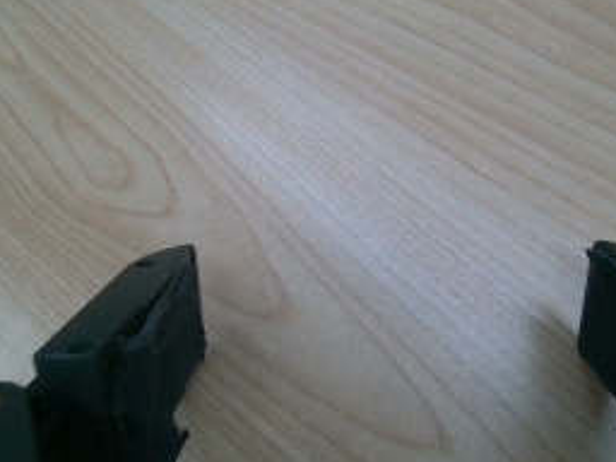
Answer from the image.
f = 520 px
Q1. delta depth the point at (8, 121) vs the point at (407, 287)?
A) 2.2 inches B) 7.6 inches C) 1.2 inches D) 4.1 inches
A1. C

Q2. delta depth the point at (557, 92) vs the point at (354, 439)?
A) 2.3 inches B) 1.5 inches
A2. B

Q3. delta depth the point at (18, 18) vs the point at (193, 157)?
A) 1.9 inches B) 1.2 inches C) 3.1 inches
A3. B

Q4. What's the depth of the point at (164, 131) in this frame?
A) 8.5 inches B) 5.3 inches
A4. B

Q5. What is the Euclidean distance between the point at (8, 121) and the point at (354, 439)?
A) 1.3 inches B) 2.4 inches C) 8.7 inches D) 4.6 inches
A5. D

